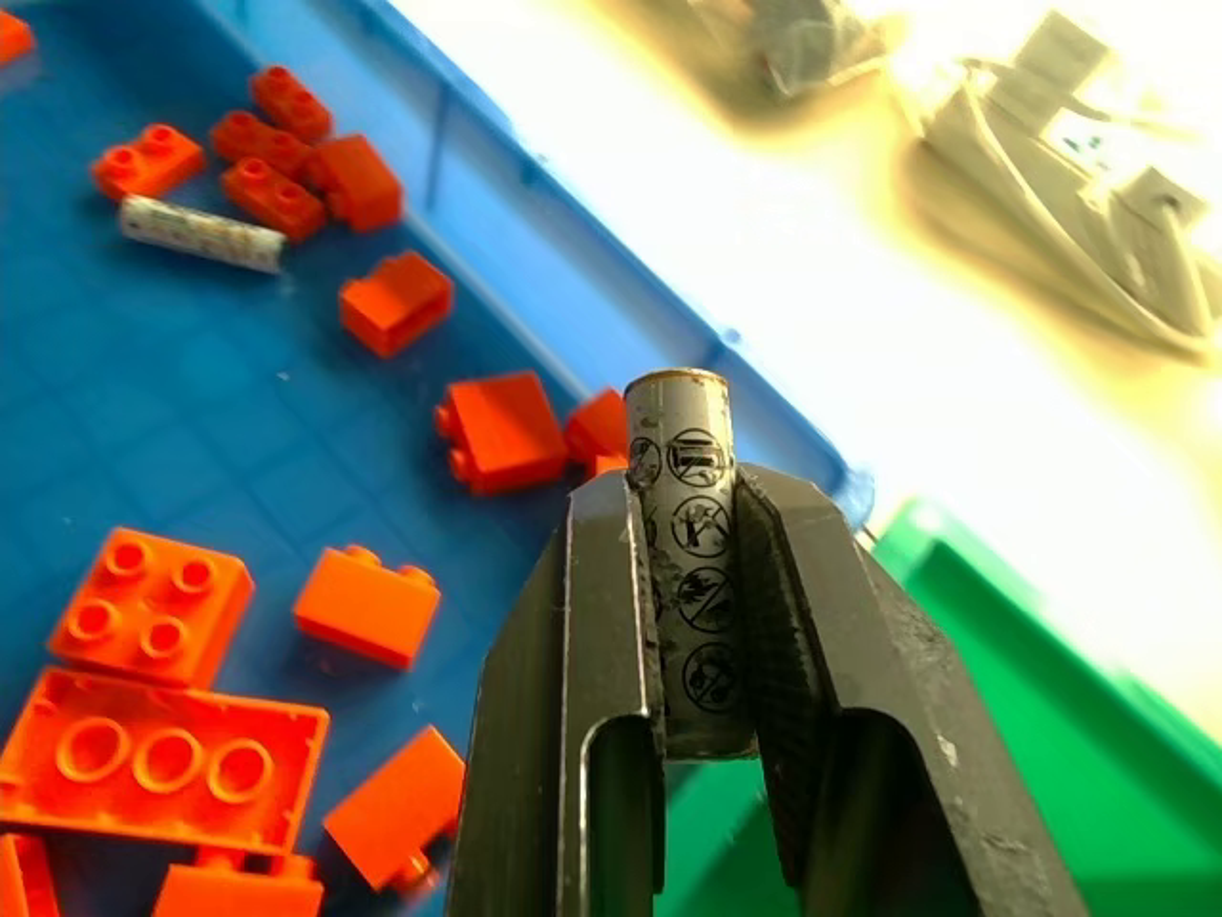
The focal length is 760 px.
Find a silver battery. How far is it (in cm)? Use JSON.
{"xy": [680, 438], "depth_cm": 9.5}
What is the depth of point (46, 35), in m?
0.271
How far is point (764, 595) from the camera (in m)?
0.075
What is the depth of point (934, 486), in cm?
28.9
